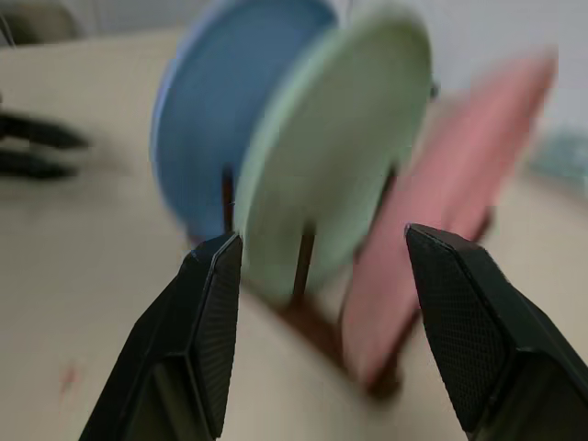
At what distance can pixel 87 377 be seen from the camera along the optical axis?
22.5 cm

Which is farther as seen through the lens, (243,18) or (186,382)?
(243,18)

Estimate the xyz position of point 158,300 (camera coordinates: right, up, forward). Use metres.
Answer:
(-0.025, -0.015, 0.069)

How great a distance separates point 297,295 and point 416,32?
0.612ft

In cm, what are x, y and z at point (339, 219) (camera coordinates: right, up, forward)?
(3.7, 0.1, 27.0)

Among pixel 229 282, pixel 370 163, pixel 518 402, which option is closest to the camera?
pixel 518 402

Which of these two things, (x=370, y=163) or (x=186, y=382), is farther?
(x=370, y=163)

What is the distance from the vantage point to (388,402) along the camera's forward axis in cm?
22.7

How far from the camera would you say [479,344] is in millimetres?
66

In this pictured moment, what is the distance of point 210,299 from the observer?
0.069 metres

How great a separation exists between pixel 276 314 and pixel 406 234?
18.0 centimetres

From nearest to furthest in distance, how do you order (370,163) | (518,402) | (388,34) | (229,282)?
(518,402)
(229,282)
(388,34)
(370,163)

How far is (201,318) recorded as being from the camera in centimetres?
6.4

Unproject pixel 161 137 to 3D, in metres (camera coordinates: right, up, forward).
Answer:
(-0.075, 0.049, 0.214)

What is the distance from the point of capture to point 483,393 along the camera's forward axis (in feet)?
0.210

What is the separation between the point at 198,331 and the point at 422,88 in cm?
24.8

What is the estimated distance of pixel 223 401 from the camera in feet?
0.250

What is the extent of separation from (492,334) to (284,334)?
8.26 inches

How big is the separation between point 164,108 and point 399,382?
0.225 m

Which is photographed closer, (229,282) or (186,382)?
(186,382)

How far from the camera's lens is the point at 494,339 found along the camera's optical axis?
6.1cm

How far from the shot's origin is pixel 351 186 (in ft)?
0.844
